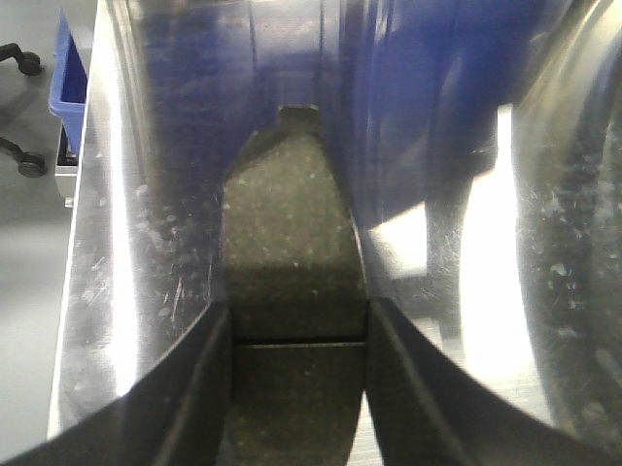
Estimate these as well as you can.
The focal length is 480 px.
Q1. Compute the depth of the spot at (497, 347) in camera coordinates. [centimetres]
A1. Around 30.8 centimetres

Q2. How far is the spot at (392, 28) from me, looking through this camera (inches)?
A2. Around 18.1 inches

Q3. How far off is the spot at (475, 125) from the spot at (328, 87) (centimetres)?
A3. Around 12.9 centimetres

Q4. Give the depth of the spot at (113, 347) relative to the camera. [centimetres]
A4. Around 28.6 centimetres

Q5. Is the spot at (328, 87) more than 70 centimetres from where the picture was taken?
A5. No

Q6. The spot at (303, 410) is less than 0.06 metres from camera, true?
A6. No

